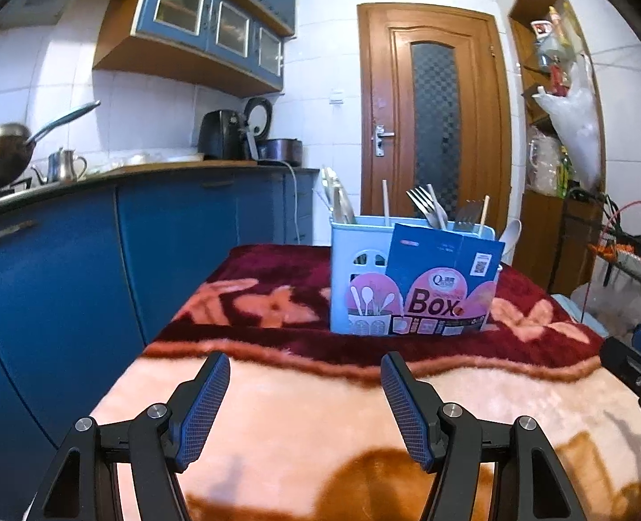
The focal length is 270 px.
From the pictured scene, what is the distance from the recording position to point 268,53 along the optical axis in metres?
1.237

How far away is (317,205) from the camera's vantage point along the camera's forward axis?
5.350 ft

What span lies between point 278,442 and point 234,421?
0.117 ft

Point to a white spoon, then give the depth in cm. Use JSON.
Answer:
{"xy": [509, 239], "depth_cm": 26.1}

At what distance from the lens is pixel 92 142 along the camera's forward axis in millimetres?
714

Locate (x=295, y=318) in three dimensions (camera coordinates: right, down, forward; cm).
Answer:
(-2.9, 6.7, 31.2)

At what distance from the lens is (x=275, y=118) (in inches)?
61.09

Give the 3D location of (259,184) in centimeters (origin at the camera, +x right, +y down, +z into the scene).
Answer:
(-23.9, -30.5, 104.8)

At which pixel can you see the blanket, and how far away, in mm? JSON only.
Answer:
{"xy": [313, 423], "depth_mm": 158}

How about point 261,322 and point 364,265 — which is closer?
point 364,265

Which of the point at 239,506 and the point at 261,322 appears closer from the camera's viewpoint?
the point at 239,506

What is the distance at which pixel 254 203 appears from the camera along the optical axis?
1034 mm

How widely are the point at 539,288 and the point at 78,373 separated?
94.6 centimetres

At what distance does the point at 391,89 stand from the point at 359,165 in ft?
1.623

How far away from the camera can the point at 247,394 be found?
0.593 feet

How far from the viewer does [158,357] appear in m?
0.212

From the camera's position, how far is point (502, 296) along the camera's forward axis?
0.349 m

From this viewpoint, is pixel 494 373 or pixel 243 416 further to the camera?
pixel 494 373

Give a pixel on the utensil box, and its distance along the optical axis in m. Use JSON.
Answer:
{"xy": [411, 285], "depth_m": 0.240}

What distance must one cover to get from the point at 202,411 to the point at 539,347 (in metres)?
0.325
